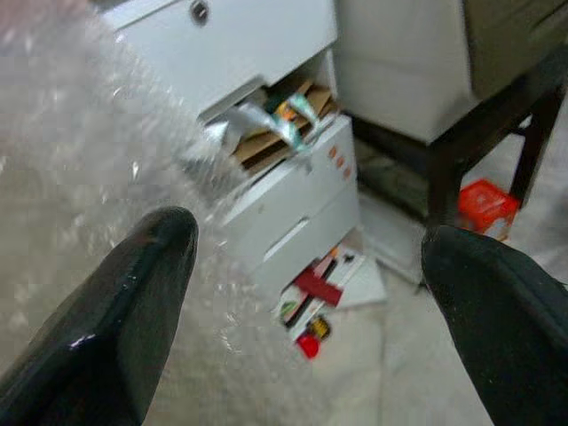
how far is the spot at pixel 549,181 from the spot at pixel 225,104 in real life
Tell me briefly.
They're about 96.7 centimetres apart.
How far back from the lens is the spot at pixel 434,96? Tell me briefly.
Estimated at 49.2 centimetres.
Is the spot at pixel 514,371 more remote from the camera than the spot at pixel 549,181? True or false?
False
How much farther off is the spot at pixel 225,104 than the spot at pixel 60,305? Tell me briefly.
Approximately 40.8 centimetres.
What distance separates the spot at pixel 319,214 from the camera? Tell me briefly.
73.3 centimetres.
